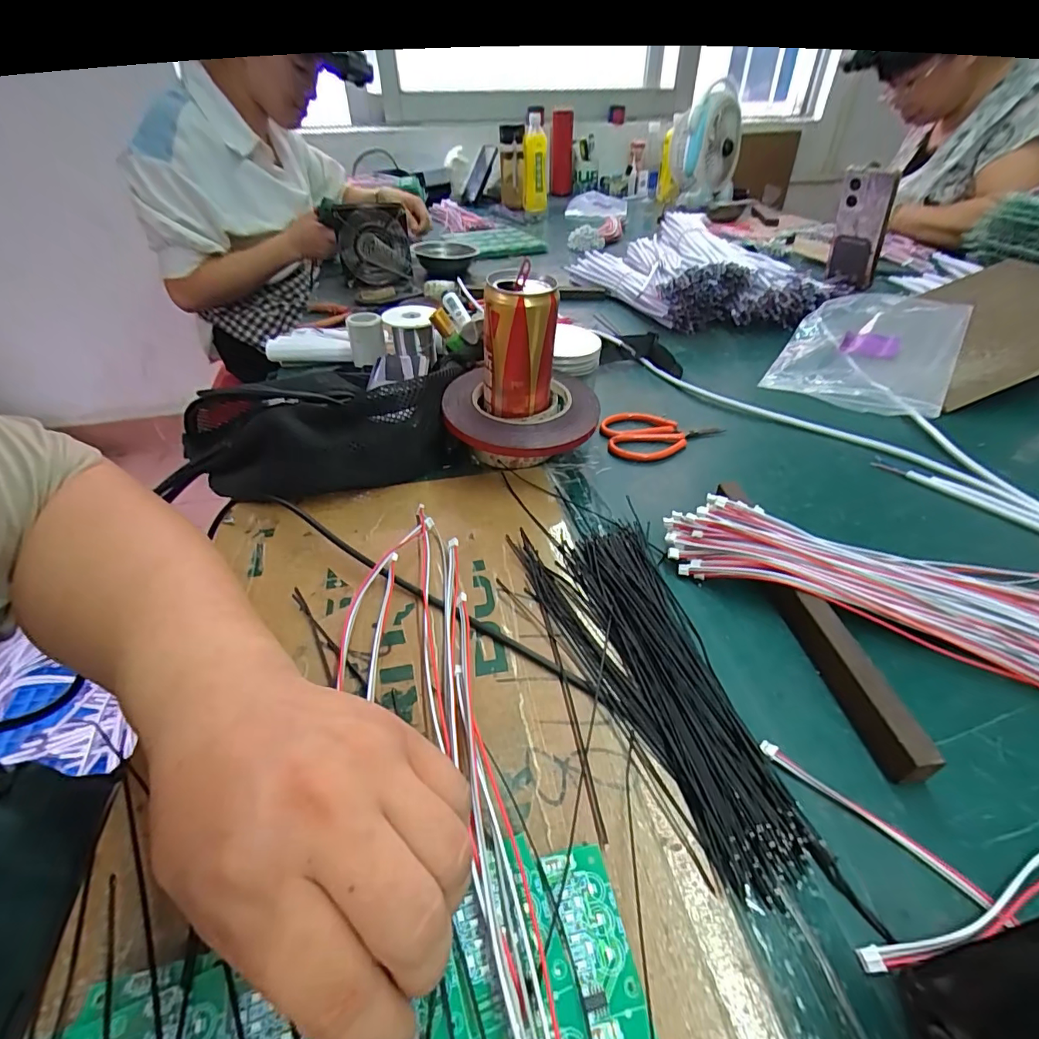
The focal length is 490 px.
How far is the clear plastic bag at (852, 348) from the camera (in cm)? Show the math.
Opposite edges: (786, 344), (954, 370)
Real size ≈ 20.5 cm
Size in pixels = √((954 − 786)² + (370 − 344)²) = 170 px
Distance = focal length × real size / size in pixels = 490 × 20.5 / 170 = 59.1 cm
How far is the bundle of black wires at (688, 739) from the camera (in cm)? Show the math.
Opposite edges: (570, 548), (779, 902)
Real size ≈ 23.3 cm
Size in pixels = √((779 − 570)² + (902 − 548)²) = 411 px
Distance = focal length × real size / size in pixels = 490 × 23.3 / 411 = 27.8 cm
